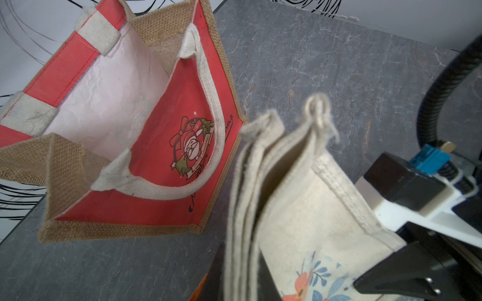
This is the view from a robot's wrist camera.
What is the white handle's position relative to the fingertips, in the tool frame? A rough figure will do.

10cm left, 1cm up and 5cm forward

Estimate how much forward motion is left before the fingertips draw even with the canvas bag at (328, 225). A rough figure will do.

about 3cm

How far sideways must you move the gripper to be aligned with the canvas bag at (328, 225)? A rough figure will do.

7cm right

